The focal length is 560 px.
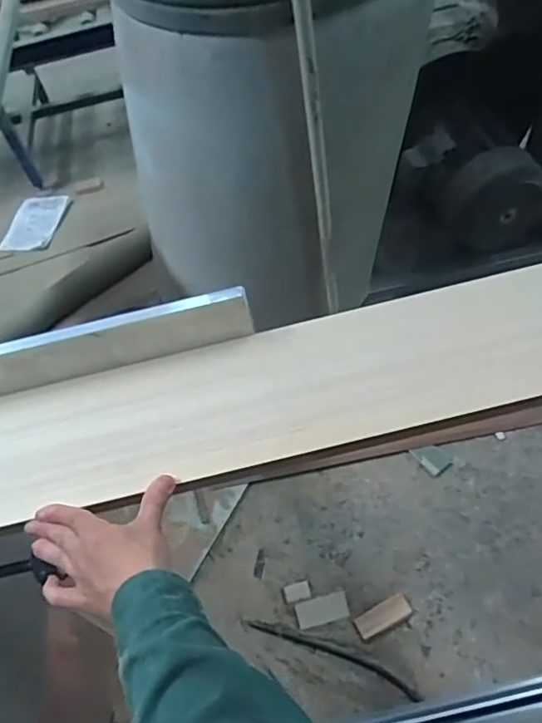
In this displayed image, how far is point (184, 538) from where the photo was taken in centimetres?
135.0

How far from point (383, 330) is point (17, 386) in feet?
1.39

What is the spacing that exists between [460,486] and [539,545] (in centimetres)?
20.8

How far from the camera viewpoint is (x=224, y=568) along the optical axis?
1326 mm

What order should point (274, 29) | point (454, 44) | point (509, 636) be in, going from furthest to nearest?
point (454, 44), point (509, 636), point (274, 29)

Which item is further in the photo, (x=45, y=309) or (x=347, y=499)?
(x=45, y=309)

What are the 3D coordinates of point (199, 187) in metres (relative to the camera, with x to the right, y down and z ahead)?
(-0.139, -0.340, 1.100)

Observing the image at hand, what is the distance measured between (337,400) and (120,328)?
0.24 meters

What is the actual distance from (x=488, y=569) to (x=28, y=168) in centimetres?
205.3

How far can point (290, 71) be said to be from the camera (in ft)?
2.95

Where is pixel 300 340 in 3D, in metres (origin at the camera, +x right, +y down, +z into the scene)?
(0.033, -0.024, 0.637)

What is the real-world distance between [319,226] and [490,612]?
0.91 m

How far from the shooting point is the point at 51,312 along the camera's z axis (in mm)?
1791

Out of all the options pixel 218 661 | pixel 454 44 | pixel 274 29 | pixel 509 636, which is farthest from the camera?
pixel 454 44

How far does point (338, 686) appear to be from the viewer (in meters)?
1.18

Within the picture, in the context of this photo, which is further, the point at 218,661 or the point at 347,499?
the point at 347,499

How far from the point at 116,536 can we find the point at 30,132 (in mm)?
2338

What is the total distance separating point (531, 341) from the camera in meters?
0.59

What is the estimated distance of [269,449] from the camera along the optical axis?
1.850 feet

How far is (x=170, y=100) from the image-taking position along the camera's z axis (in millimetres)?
972

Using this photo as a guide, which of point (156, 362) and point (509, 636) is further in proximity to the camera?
point (509, 636)

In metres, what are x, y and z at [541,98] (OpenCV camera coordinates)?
(0.726, -0.705, 1.509)

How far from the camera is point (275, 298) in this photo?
51.68 inches
